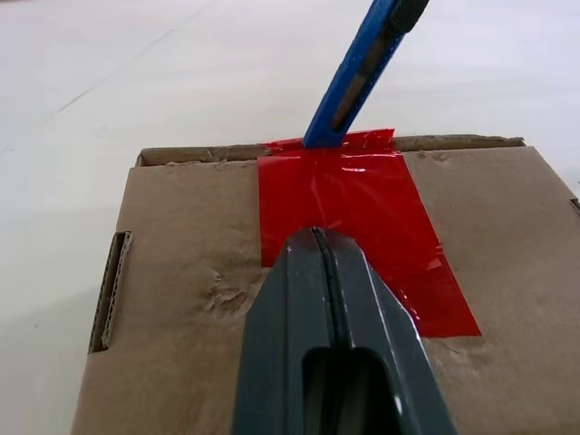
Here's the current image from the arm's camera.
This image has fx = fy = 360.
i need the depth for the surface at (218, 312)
8.8 cm
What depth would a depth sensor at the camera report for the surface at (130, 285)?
9.3 cm
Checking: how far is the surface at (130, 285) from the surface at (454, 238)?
9.4 cm
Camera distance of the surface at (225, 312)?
8.8 cm
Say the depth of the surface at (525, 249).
10.8 cm
